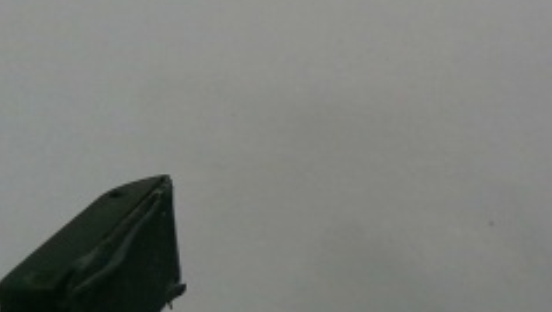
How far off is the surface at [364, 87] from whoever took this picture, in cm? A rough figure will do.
Looks like 18 cm.
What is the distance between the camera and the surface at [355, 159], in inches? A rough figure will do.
Roughly 6 in from the viewpoint.
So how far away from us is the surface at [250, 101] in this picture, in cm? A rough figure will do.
I'd say 18 cm.
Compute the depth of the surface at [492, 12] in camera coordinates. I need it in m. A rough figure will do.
About 0.19 m.
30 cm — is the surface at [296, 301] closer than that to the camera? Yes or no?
yes
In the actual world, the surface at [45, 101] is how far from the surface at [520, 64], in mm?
About 173 mm, straight-line.
